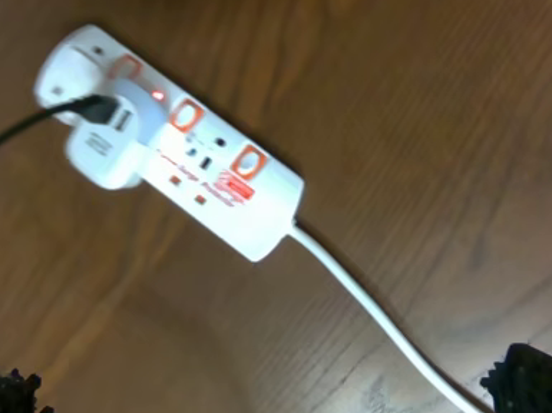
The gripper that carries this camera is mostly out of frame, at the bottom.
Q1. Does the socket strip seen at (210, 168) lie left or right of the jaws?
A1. left

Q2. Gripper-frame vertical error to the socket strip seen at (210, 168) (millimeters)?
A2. down: 22 mm

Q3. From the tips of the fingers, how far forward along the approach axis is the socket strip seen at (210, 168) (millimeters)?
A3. around 235 mm

